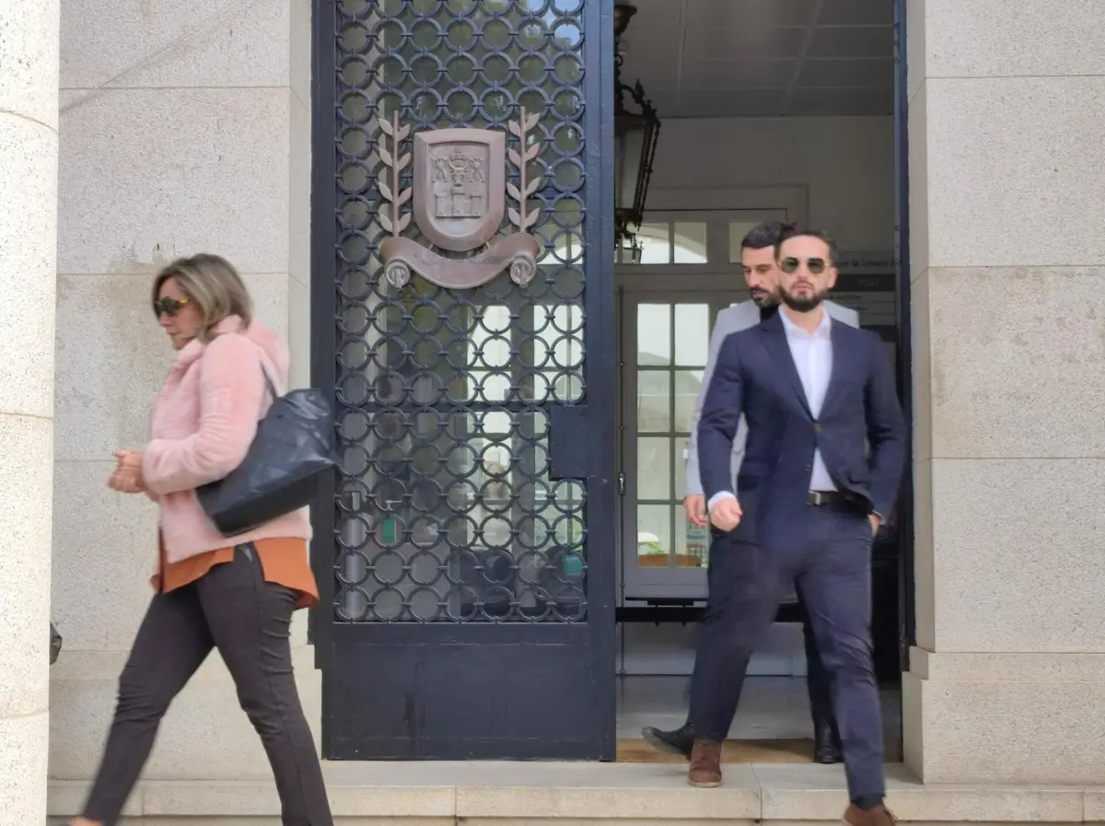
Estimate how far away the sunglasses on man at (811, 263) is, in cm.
243.4
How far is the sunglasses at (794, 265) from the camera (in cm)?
243.4
